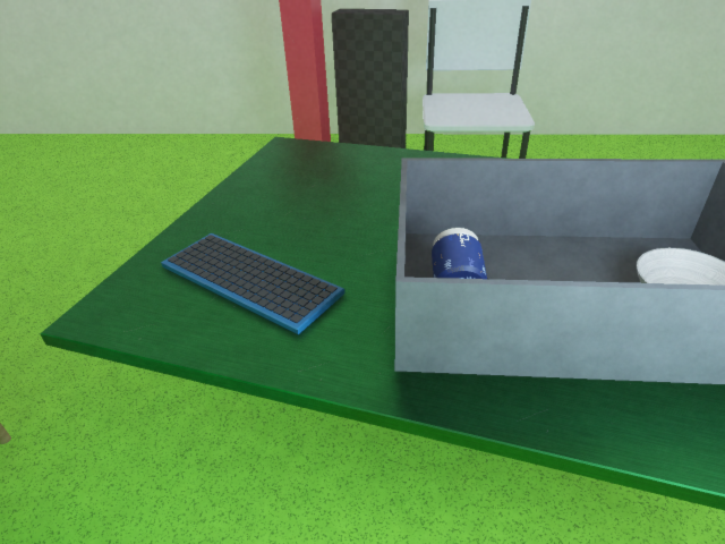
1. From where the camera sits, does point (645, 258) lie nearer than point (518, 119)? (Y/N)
Y
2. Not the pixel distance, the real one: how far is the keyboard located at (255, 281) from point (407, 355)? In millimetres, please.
About 340mm
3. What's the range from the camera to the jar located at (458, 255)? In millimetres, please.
About 828mm
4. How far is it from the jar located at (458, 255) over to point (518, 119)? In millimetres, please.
About 1406mm
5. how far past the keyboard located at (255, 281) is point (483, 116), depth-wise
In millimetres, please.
About 1138mm
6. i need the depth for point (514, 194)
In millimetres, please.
About 993mm
